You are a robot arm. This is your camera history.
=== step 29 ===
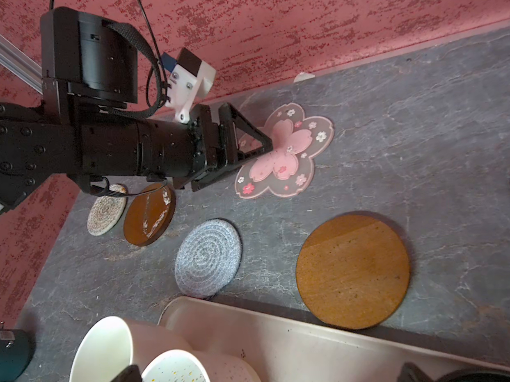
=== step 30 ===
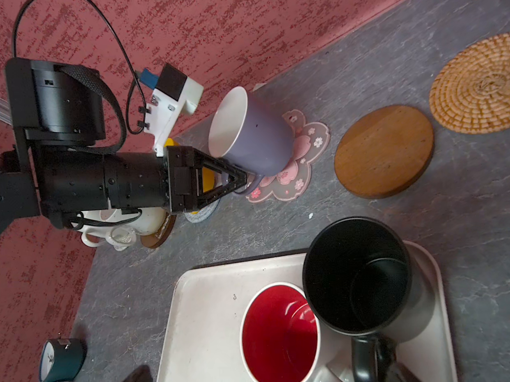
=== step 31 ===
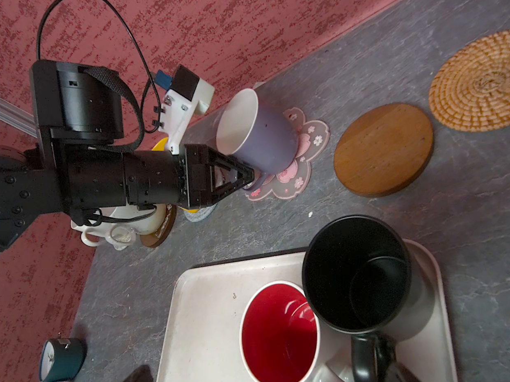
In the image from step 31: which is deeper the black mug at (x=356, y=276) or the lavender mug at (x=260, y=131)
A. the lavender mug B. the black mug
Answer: A. the lavender mug
